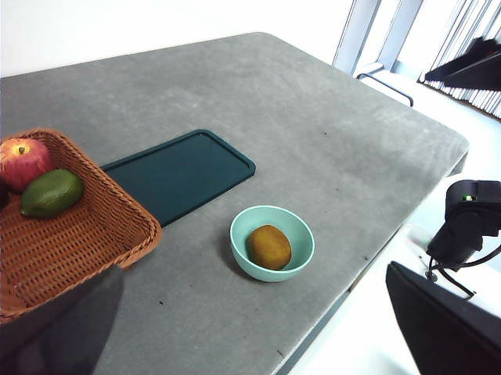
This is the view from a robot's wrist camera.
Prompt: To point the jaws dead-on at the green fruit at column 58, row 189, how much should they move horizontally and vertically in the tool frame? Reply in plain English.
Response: The in-plane displacement from the gripper axis to the green fruit at column 58, row 189 amounts to 26.4 cm left and 9.7 cm down.

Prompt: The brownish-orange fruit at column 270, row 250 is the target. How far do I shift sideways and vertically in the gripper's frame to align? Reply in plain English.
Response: Go 1.8 cm right and 18.1 cm down.

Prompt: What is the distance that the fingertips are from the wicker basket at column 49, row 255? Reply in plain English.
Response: It's 42.6 cm.

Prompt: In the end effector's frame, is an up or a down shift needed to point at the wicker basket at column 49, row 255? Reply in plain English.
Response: In the end effector's frame, the vertical direction toward the wicker basket at column 49, row 255 is down.

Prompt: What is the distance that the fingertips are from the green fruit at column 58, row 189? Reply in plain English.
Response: It's 44.1 cm.

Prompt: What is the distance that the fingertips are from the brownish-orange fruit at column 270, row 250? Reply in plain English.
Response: It's 37.1 cm.

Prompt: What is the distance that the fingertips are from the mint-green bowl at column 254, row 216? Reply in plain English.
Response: It's 40.9 cm.

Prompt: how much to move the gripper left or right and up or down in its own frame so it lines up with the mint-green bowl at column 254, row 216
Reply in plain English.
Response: The gripper should go 0.4 cm left and 15.5 cm down.

